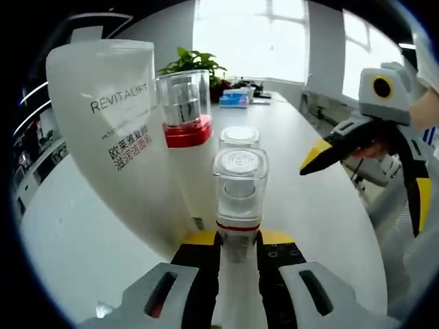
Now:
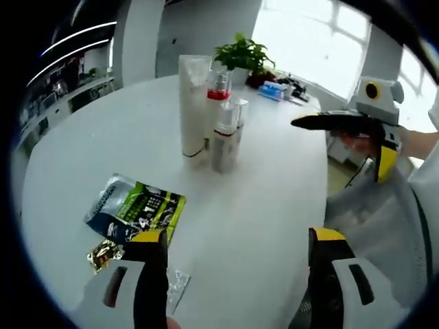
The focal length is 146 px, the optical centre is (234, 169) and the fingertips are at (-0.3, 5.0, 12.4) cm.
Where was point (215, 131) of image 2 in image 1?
[221, 226]
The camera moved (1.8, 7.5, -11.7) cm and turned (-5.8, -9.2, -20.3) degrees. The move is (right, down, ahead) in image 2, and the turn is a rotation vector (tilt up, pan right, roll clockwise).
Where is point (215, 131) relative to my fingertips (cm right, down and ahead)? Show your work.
In image 1: (221, 226)
Lens distortion: small
Corrected for the turn = (221, 226) rotated by (5.8, 9.2, 20.3) degrees = (228, 206)
Parallax in y = 206 − 131 = 75 px
Pixels from centre = 206 − 169 = 37 px
Depth = (focal length × move down − pixels from centre × move ahead) / parallax = (146 × 7.5 − 37 × (-11.7)) / 75 = (1095 − (-432.9)) / 75 = 1527.9 / 75 = 20.4 cm
Right of the camera ≈ -2.8 cm
Down from the camera ≈ -5.5 cm
Offset = (right, down, depth) − fingertips = (-2.8, -5.5, 20.4) − (-0.3, 5.0, 12.4) = (-2.5, -10.5, 8.0) cm
Between the fingers? no
